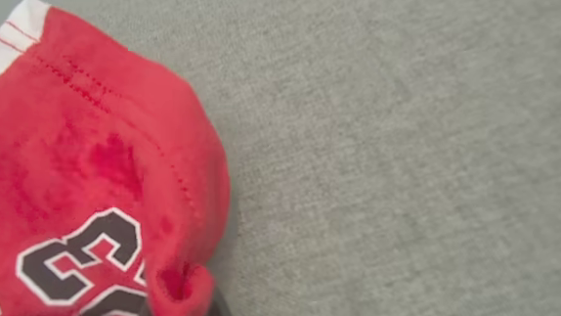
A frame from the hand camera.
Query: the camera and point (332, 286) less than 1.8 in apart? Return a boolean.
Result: false
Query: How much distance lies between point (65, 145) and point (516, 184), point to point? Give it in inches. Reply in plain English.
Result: The straight-line distance between point (65, 145) and point (516, 184) is 4.1 in.
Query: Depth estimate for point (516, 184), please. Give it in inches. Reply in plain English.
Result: The distance from the camera to point (516, 184) is 4.4 in.
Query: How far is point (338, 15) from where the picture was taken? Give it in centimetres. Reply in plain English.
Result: Measured from the camera, point (338, 15) is 17.0 cm away.
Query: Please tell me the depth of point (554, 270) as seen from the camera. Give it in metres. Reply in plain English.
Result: From the lens, point (554, 270) is about 0.096 m away.
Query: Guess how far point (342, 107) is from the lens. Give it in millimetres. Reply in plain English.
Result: From where the picture was taken, point (342, 107) is about 138 mm away.
